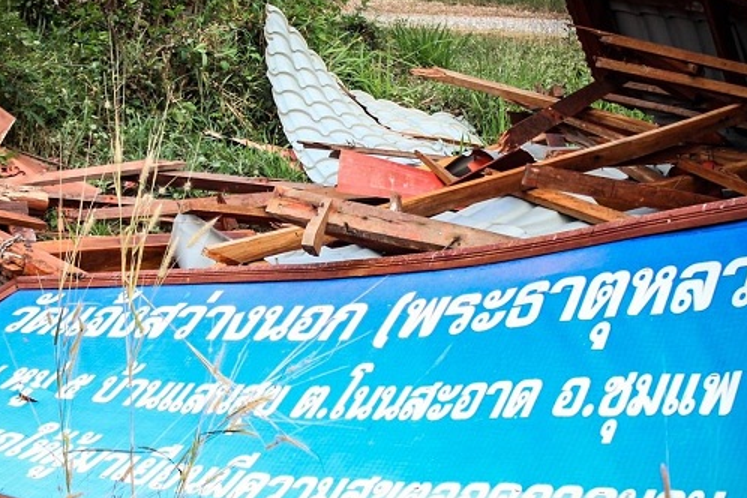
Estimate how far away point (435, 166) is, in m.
6.44
